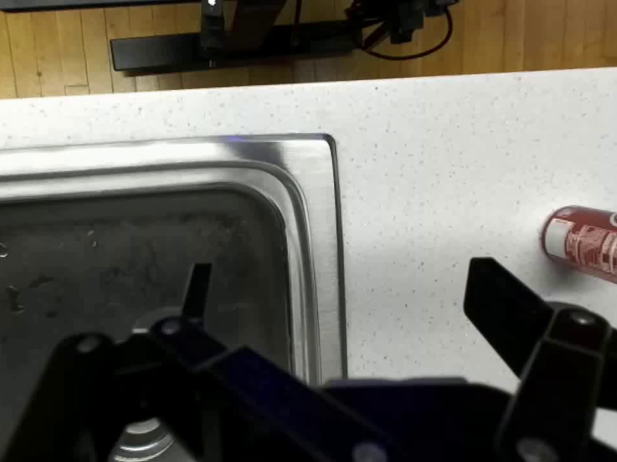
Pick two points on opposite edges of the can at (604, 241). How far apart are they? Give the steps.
Physical size ≈ 5.5 cm
Endpoints: (598, 276), (611, 211)
Size in pixels = sqrt((611 - 598)^2 + (276 - 211)^2) = 66 px
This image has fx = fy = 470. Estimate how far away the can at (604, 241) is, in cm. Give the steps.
Distance from the camera = focal length * physical size / size in pixels = 470 * 5.5 / 66 = 39.2 cm
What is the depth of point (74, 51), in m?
1.229
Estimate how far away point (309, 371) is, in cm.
43.7
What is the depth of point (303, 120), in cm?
40.0
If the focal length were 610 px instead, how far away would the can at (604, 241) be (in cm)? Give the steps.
Distance from the camera = focal length * physical size / size in pixels = 610 * 5.5 / 66 = 50.8 cm
